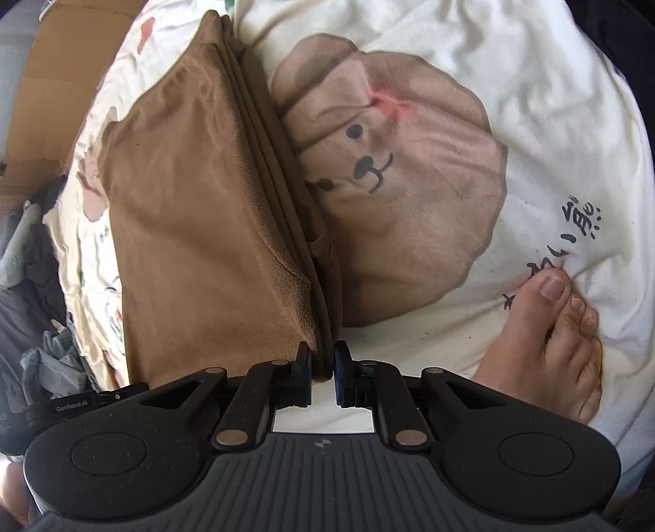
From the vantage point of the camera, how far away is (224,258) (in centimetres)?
18.5

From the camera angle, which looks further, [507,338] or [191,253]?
[191,253]

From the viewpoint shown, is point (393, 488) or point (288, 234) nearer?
point (393, 488)

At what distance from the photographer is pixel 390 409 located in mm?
66

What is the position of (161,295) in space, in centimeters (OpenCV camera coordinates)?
(-13.7, 1.4, 22.2)

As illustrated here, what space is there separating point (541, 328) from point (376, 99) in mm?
160

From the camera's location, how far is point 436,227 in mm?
158

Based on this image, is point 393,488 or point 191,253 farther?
point 191,253

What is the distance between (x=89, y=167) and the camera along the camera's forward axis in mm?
395

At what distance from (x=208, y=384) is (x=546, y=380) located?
151 millimetres

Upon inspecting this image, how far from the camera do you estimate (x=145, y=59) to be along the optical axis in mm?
276

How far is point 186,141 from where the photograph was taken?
20.0 centimetres

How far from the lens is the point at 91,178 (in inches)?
15.33

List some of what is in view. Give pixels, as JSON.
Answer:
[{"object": "cardboard box", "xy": [61, 82]}]

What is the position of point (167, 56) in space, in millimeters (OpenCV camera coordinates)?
(-193, -267, 251)

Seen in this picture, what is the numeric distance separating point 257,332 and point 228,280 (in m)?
0.039

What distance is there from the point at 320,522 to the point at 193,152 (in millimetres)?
232

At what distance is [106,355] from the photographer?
17.23 inches
